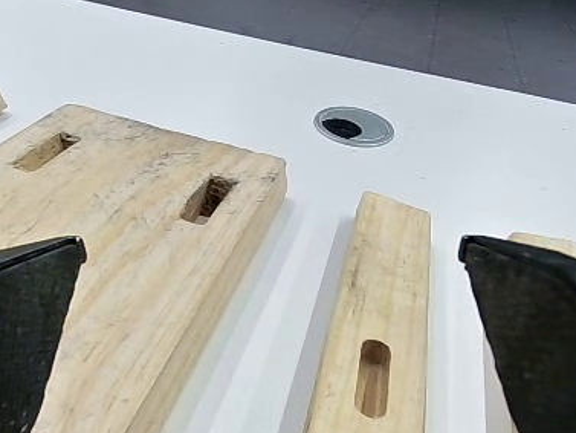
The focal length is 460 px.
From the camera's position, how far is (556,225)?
0.28m

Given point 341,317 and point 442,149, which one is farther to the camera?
point 442,149

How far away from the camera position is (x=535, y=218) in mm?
279

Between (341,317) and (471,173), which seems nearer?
(341,317)

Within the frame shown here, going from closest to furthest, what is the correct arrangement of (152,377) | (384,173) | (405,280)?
(152,377) → (405,280) → (384,173)

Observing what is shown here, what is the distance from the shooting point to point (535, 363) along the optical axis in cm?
7.3

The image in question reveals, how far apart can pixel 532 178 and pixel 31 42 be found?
1.337ft

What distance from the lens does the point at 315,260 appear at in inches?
9.08

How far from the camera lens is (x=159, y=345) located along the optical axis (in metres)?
0.15

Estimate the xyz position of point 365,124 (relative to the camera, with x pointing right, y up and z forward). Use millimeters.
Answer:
(57, 67, 344)

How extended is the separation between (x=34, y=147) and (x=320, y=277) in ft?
0.51

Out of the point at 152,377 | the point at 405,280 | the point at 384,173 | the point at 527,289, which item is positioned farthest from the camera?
the point at 384,173

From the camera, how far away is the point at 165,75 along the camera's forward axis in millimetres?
371

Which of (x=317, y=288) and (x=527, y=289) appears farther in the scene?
(x=317, y=288)

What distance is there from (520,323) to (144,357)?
114 mm

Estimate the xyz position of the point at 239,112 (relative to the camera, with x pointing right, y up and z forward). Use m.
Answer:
(-0.036, 0.076, 0.338)

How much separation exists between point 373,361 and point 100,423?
0.10 metres

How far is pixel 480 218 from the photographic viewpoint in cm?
27.3

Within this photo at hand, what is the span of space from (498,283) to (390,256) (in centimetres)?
12.4

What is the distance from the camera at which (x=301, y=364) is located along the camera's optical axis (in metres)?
0.18

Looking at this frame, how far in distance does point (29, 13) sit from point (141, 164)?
0.32 meters

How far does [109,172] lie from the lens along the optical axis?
0.22 metres

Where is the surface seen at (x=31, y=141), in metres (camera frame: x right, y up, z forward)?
(-0.131, 0.038, 0.235)
